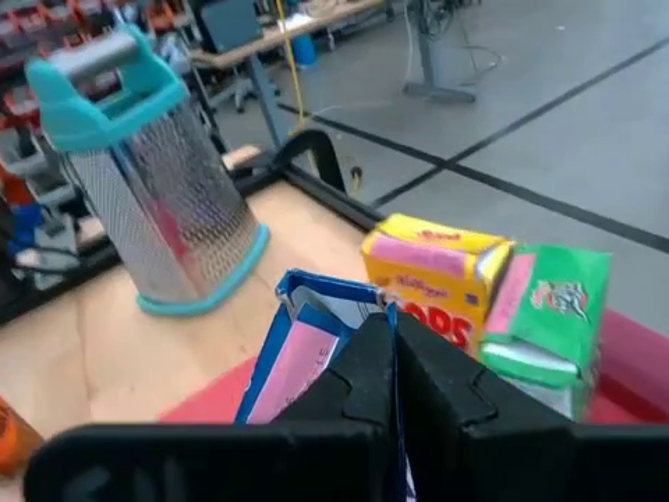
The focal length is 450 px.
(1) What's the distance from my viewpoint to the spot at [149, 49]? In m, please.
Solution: Estimated at 0.417 metres.
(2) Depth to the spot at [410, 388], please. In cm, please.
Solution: 8.3 centimetres, roughly.
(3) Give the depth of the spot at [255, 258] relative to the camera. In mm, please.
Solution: The spot at [255, 258] sits about 493 millimetres away.
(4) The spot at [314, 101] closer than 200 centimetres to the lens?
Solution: no
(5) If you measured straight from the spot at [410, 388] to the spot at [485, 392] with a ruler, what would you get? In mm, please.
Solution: I'd say 20 millimetres.
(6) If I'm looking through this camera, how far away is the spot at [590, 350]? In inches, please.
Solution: The depth is 6.7 inches.
